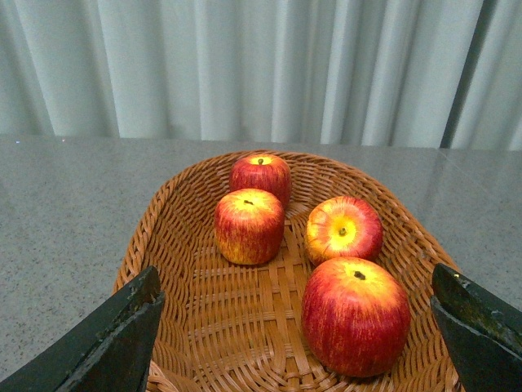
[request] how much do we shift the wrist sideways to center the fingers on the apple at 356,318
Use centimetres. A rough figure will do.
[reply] right 5
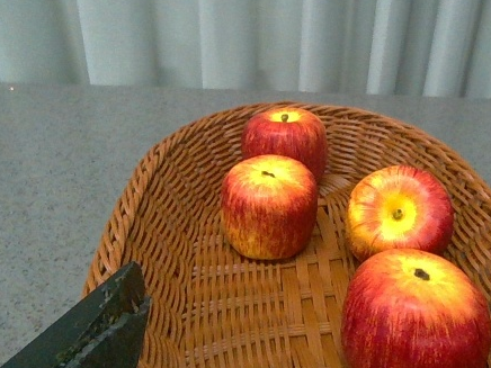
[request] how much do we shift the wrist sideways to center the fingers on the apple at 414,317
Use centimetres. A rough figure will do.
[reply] right 5
